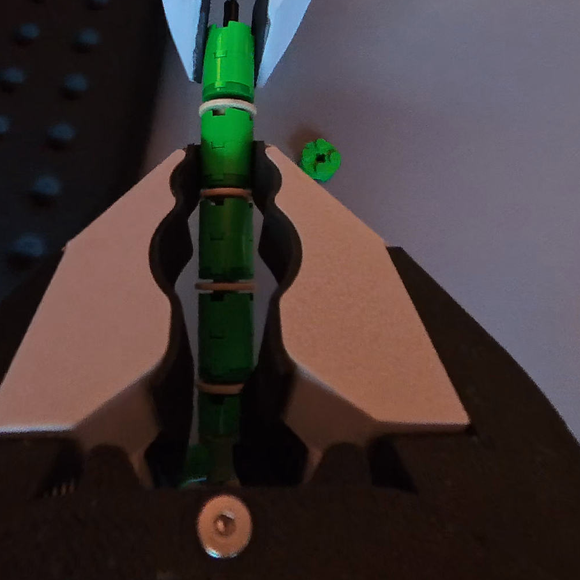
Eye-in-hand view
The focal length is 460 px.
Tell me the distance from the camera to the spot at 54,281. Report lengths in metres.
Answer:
0.085 m.
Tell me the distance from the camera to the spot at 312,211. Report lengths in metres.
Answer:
0.107 m.
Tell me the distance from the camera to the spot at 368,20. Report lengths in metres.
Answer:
0.208 m.
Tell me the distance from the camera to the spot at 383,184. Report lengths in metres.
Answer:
0.193 m.
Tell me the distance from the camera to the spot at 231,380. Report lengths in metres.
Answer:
0.126 m.
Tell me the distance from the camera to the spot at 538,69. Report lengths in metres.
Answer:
0.218 m.
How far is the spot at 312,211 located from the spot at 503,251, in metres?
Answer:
My estimate is 0.119 m.
